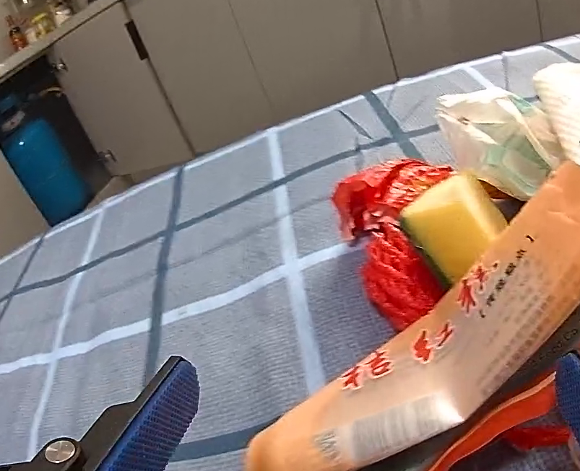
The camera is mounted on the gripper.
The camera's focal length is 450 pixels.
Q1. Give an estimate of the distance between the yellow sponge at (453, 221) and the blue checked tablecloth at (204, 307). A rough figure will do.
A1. around 0.17 m

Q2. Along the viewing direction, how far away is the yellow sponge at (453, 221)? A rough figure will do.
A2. around 0.17 m

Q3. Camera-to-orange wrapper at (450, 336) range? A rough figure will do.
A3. around 0.14 m

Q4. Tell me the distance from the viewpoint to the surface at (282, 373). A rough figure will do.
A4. around 0.22 m

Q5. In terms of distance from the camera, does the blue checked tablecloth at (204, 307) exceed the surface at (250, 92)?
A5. no

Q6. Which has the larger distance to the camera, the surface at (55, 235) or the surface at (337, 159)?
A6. the surface at (55, 235)

